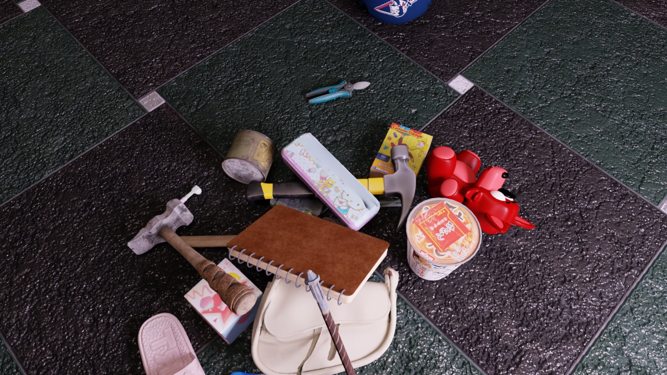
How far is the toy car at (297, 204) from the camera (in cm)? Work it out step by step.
Edge pixels: (270, 200), (321, 212)
Actual span ≈ 10.2 cm
Span in the image = √((321 - 270)² + (212 - 200)²) = 52 px
Focal length ≈ 480 px
Distance = focal length · actual span / span in the image = 480 · 10.2 / 52 = 94.2 cm
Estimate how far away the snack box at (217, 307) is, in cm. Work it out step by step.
Edge pixels: (201, 279), (248, 325)
Actual span ≈ 11.1 cm
Span in the image = √((248 - 201)² + (325 - 279)²) = 66 px
Distance = focal length · actual span / span in the image = 480 · 11.1 / 66 = 80.7 cm
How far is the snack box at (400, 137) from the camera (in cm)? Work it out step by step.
Edge pixels: (395, 123), (370, 177)
Actual span ≈ 12.3 cm
Span in the image = √((395 - 370)² + (177 - 123)²) = 60 px
Distance = focal length · actual span / span in the image = 480 · 12.3 / 60 = 98.4 cm
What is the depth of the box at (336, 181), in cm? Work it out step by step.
Edge pixels: (291, 142), (369, 220)
Actual span ≈ 20.3 cm
Span in the image = √((369 - 291)² + (220 - 142)²) = 110 px
Distance = focal length · actual span / span in the image = 480 · 20.3 / 110 = 88.6 cm
